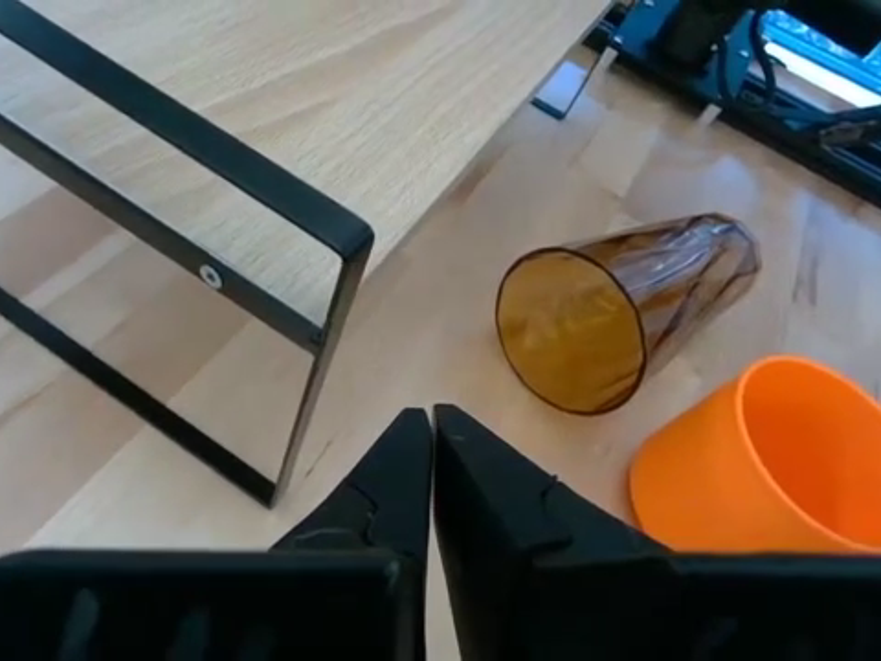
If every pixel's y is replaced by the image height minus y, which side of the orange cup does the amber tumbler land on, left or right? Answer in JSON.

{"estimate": "left"}

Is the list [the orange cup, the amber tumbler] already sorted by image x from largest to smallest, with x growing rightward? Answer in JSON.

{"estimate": "yes"}

